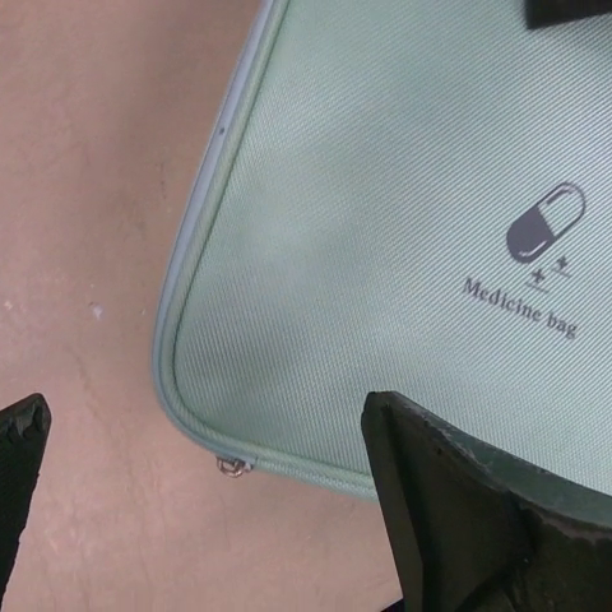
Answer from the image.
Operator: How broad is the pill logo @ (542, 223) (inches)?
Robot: 0.6 in
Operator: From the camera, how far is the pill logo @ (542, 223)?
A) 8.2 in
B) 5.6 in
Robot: A
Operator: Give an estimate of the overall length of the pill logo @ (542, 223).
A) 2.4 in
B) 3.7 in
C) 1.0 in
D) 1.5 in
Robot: D
